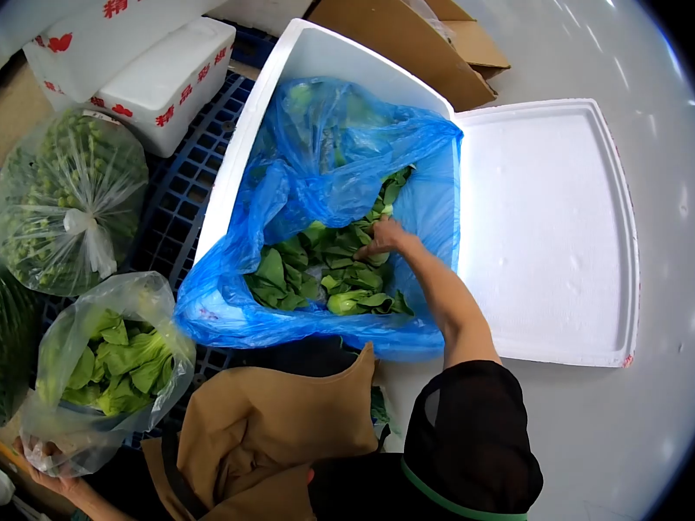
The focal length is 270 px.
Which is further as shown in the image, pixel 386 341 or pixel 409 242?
pixel 409 242

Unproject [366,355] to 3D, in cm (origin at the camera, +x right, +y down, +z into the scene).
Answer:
(1.9, 9.0, 24.3)

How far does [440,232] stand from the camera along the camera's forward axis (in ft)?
1.73

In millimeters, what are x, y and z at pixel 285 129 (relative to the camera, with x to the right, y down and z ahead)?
(-112, -251, 456)

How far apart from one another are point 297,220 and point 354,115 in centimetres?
28.8

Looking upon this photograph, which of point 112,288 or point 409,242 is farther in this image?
point 409,242

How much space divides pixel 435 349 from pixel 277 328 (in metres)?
0.32

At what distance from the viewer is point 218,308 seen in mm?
279

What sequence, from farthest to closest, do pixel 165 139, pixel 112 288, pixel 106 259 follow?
pixel 165 139, pixel 106 259, pixel 112 288

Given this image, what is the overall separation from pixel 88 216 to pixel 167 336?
0.26 meters

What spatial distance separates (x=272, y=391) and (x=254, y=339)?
6.1 cm

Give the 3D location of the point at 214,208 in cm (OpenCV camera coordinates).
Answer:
(-16.0, -6.4, 29.1)

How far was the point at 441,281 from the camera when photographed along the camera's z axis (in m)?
0.41

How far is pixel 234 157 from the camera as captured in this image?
0.30m

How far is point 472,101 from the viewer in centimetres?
73.6

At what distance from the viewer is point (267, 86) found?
33.0 centimetres

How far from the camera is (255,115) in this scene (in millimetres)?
320

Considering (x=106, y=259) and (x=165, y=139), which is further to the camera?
(x=165, y=139)

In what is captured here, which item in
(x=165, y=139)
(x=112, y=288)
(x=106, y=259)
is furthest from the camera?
(x=165, y=139)

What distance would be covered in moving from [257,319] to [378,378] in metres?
0.69

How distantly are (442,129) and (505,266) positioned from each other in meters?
0.33

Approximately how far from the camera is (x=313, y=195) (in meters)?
0.41

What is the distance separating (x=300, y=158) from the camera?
442mm
